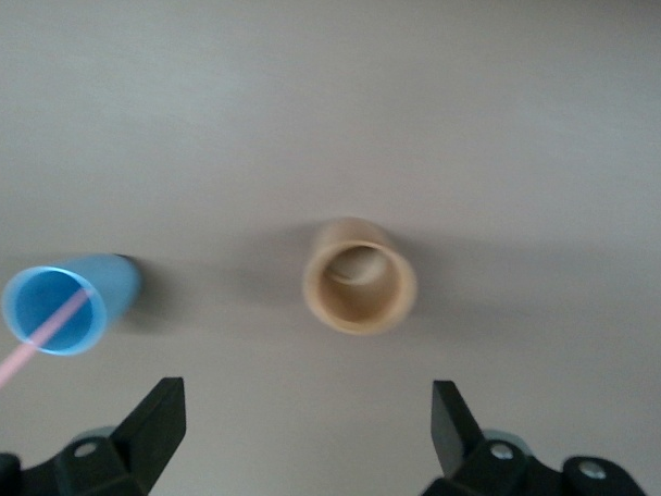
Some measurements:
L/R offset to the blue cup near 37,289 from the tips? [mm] 264 millimeters left
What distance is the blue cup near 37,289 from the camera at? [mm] 380 millimeters
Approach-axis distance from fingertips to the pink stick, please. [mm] 230 millimeters
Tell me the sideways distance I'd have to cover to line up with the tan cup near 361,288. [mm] 35 millimeters right
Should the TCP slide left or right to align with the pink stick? left
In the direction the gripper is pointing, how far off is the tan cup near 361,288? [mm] 277 millimeters
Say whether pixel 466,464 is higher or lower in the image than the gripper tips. lower
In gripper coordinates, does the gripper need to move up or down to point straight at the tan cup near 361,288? down
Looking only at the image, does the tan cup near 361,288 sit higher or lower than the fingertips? higher
